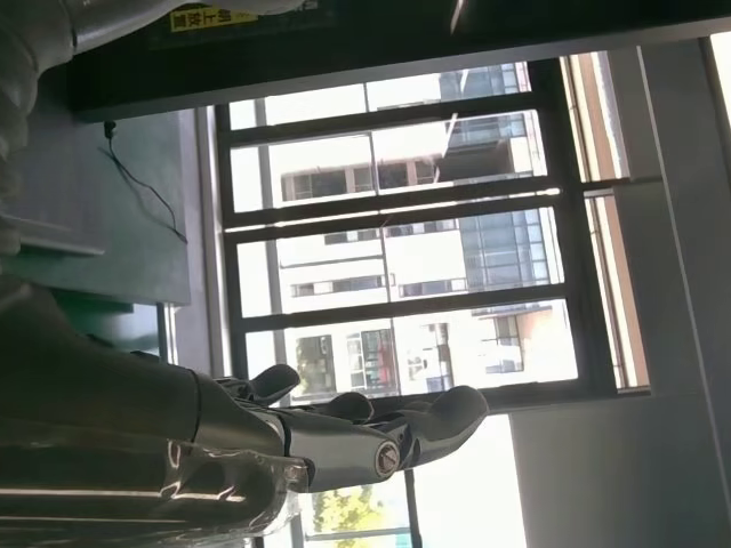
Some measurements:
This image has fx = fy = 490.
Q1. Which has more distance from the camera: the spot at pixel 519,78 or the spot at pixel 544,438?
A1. Seen from the camera, of the spot at pixel 544,438 and the spot at pixel 519,78 the further one is the spot at pixel 519,78.

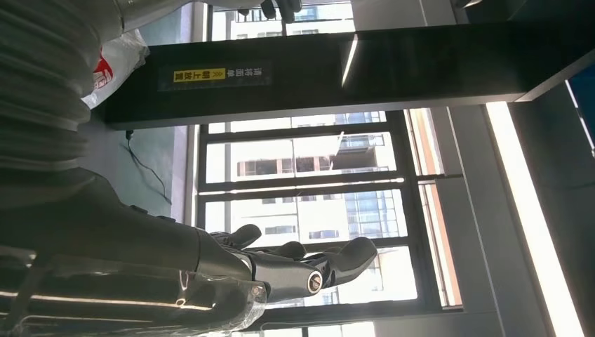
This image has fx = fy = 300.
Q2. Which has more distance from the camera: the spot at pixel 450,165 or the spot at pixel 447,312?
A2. Seen from the camera, of the spot at pixel 447,312 and the spot at pixel 450,165 the further one is the spot at pixel 450,165.

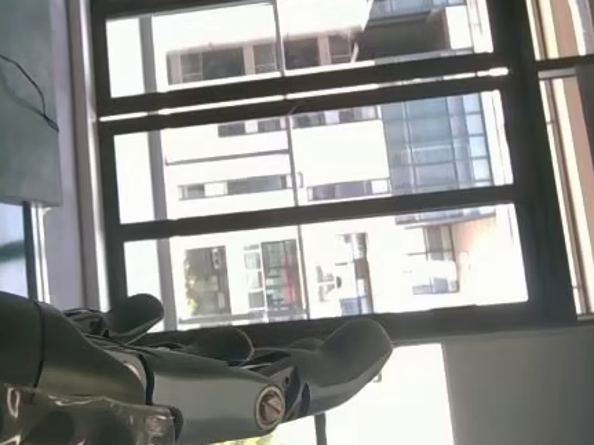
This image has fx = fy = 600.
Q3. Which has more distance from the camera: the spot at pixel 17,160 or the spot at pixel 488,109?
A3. Seen from the camera, of the spot at pixel 488,109 and the spot at pixel 17,160 the further one is the spot at pixel 488,109.

